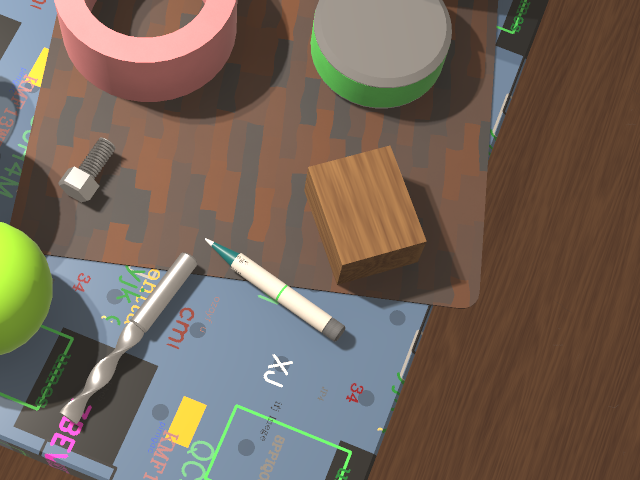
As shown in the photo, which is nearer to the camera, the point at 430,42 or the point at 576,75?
the point at 430,42

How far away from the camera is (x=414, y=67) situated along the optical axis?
0.725 metres

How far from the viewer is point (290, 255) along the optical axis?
0.712 m

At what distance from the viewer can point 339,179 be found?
2.282 feet

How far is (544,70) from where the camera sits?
148.5cm

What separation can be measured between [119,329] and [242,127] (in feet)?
0.481

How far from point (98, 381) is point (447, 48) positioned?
287mm

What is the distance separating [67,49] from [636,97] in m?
0.920

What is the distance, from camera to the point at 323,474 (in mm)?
668

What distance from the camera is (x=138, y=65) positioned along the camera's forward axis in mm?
700

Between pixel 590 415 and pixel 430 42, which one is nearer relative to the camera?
pixel 430 42

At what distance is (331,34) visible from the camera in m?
0.729

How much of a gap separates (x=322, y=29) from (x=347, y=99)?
0.047 metres

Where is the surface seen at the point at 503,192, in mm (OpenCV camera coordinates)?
(215, -56, 1419)

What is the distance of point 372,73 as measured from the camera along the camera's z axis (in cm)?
72.1

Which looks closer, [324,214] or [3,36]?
[324,214]

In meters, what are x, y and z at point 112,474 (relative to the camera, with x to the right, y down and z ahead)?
(-0.113, 0.128, 0.659)
